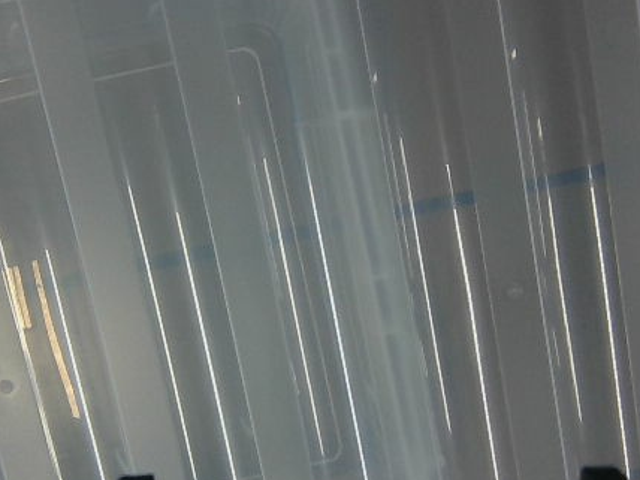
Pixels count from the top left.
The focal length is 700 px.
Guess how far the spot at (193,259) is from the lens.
The spot at (193,259) sits about 49.5 centimeters away.

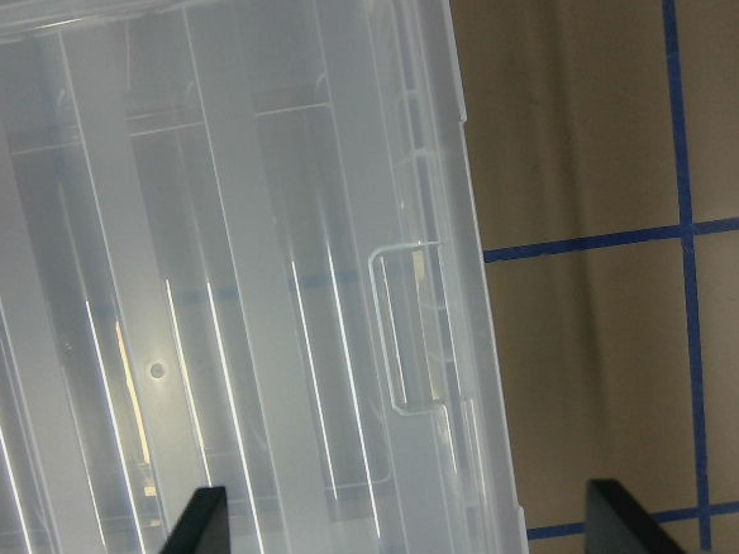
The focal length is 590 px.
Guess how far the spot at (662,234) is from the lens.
The spot at (662,234) sits about 46.9 centimeters away.

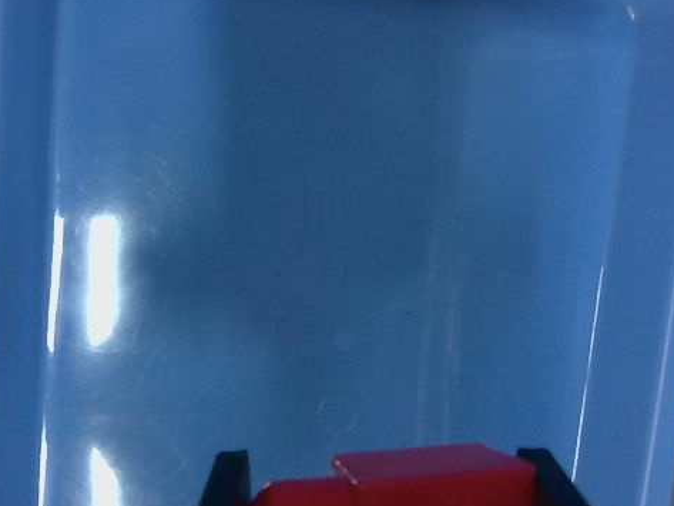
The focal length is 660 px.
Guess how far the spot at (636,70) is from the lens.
The spot at (636,70) sits about 25.3 centimeters away.

